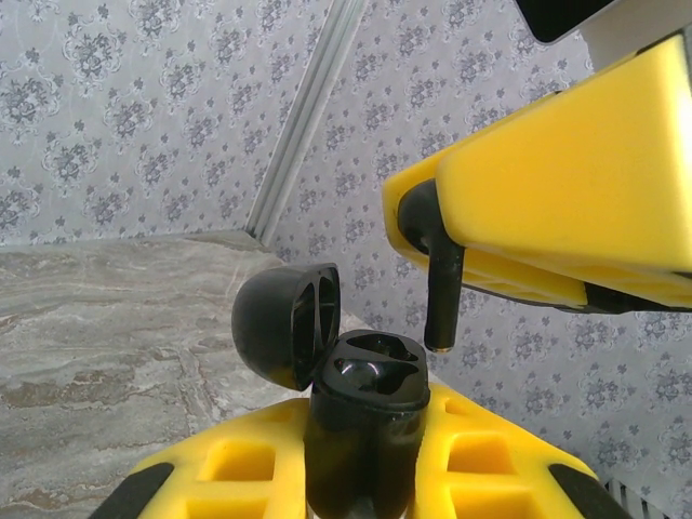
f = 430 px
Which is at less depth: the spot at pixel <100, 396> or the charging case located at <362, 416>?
The closer one is the charging case located at <362, 416>.

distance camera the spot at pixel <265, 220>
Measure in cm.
About 85.6 centimeters from the camera.

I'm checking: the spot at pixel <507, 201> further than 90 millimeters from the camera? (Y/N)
N

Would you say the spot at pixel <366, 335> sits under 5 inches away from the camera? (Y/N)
Y

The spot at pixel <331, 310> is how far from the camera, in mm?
It's about 87 millimeters away.

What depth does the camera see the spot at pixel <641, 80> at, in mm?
The depth is 53 millimeters.

